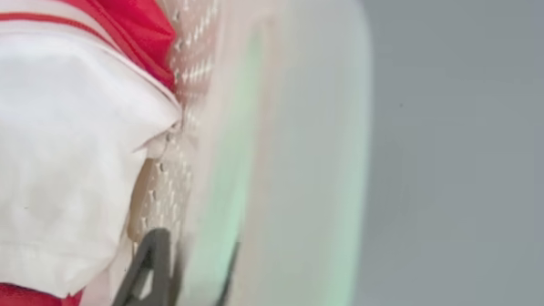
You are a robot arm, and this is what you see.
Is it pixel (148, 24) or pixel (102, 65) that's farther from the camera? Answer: pixel (148, 24)
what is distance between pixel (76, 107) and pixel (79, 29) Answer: approx. 3 cm
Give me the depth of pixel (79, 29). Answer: approx. 16 cm
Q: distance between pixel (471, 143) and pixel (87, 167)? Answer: approx. 18 cm
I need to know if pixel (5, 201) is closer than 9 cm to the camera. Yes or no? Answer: no
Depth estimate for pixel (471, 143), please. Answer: approx. 24 cm
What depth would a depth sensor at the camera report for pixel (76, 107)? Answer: approx. 17 cm
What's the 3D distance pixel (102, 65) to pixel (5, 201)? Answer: approx. 7 cm
